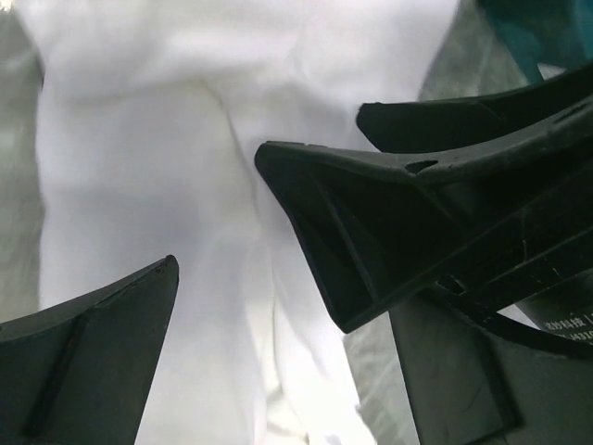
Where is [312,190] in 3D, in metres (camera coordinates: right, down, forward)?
(0.006, -0.012, 0.129)

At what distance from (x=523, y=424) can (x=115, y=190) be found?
6.62 inches

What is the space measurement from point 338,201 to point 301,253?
11.8 centimetres

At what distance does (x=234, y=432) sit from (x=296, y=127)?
23.0 cm

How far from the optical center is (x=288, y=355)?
0.883 feet

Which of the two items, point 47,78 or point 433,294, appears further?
point 47,78

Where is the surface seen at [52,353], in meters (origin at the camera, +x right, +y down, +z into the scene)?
(-0.050, 0.027, 0.074)

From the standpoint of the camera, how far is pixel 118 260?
0.179 m

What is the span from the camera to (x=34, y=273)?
161 millimetres

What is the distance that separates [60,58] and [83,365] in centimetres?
11.8

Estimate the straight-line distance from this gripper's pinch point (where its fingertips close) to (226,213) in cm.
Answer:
6.6

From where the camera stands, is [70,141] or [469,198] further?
[70,141]

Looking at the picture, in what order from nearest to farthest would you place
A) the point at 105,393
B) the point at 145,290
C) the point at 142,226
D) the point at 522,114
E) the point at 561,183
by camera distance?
the point at 561,183 < the point at 105,393 < the point at 145,290 < the point at 522,114 < the point at 142,226

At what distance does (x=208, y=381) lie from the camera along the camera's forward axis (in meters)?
0.241

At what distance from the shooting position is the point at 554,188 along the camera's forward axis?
0.071 metres

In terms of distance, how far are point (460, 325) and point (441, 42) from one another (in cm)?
22.1

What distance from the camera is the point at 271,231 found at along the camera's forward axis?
220 mm

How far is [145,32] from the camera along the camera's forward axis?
0.150m

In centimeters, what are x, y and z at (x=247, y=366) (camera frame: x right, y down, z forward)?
(-3.3, 10.0, 25.5)

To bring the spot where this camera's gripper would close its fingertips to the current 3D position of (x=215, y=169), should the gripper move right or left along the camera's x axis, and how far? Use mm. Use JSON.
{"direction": "left", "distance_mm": 35}

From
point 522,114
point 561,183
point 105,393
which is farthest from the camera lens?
point 522,114

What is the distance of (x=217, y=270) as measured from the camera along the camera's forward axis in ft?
0.695

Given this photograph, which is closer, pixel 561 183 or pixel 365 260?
pixel 561 183

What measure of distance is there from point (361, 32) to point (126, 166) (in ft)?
0.482

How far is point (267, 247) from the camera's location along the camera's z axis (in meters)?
0.224

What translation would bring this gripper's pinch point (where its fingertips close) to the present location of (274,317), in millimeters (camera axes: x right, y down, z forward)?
(-8, 46, 102)

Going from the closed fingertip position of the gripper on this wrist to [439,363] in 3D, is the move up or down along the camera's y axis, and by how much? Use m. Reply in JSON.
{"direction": "down", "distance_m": 0.019}
